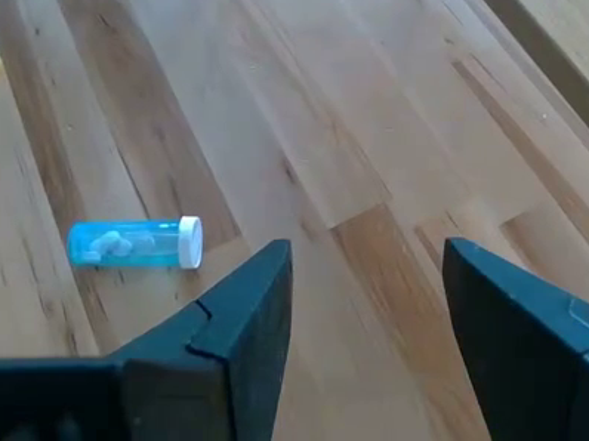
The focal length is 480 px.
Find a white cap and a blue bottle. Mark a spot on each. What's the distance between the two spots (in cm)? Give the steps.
White cap: at (191, 225), depth: about 24.4 cm
Blue bottle: at (122, 243), depth: about 24.3 cm
Difference across the image: about 3.6 cm
Depth difference = 24.4 - 24.3 = 0.1 cm
Straight-line distance = sqrt(difference across the image^2 + depth difference^2) = sqrt(3.6^2 + 0.1^2) = 3.6 cm
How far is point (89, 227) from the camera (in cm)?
24.5
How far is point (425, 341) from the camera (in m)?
0.250
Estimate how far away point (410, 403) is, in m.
0.236
